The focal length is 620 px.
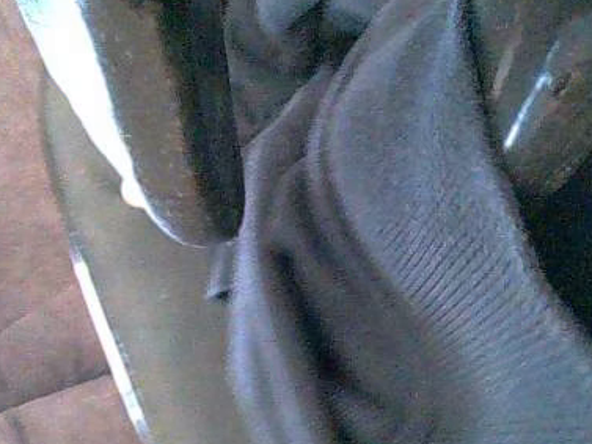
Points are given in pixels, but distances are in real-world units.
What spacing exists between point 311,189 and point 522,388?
5.2 cm

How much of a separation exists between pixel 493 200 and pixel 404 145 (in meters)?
0.017

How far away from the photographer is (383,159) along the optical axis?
0.288 feet

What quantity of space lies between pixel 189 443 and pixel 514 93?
22.7 cm

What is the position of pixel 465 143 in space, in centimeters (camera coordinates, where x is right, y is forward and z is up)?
(1.9, 7.2, 0.9)

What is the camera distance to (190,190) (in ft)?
0.258

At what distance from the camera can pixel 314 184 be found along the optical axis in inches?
4.28

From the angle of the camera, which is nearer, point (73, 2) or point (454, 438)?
point (73, 2)

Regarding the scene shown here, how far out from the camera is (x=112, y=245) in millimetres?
277

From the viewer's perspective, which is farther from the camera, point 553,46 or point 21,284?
point 21,284

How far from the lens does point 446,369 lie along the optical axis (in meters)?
0.082

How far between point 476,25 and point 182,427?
0.225 m

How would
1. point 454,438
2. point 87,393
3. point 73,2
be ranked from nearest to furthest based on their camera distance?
1. point 73,2
2. point 454,438
3. point 87,393

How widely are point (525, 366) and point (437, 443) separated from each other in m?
0.022

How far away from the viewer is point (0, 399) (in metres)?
0.747

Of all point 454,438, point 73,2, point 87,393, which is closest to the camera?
point 73,2

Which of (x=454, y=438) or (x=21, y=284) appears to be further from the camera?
(x=21, y=284)

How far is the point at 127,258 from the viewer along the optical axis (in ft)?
0.906

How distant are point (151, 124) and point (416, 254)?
0.119ft

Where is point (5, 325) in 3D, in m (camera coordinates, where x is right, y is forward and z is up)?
(-0.351, 0.756, -0.126)

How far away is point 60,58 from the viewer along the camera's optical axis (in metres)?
0.068

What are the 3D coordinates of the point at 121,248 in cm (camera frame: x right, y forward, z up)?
(-7.6, 27.7, -1.2)

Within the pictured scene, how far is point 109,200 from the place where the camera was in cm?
28.0
